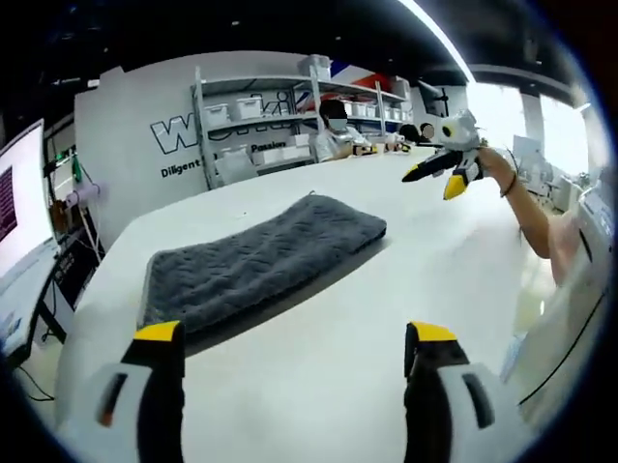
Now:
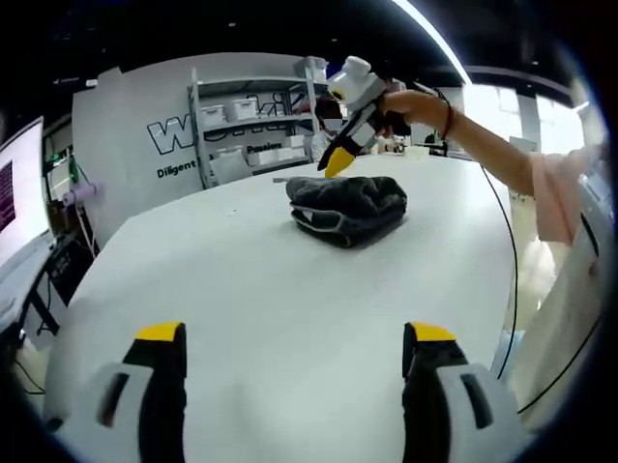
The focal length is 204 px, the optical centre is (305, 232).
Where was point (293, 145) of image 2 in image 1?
[298, 144]
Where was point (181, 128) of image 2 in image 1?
[185, 127]
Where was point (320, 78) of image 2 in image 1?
[324, 77]
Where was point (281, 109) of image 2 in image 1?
[286, 108]
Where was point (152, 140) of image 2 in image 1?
[155, 139]
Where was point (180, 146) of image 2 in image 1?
[184, 145]
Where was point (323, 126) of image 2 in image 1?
[328, 125]
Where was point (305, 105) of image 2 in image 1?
[309, 104]
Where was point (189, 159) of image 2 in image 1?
[193, 158]
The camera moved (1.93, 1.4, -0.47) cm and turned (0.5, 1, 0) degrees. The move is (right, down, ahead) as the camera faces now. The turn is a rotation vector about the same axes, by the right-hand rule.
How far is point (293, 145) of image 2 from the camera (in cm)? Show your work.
Same point in image 1: (298, 144)
Lens distortion: too large to triangulate
Depth by eye ≈ 267.6 cm
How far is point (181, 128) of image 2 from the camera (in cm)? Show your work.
Same point in image 1: (185, 127)
Lens distortion: too large to triangulate
Depth by eye ≈ 212.1 cm
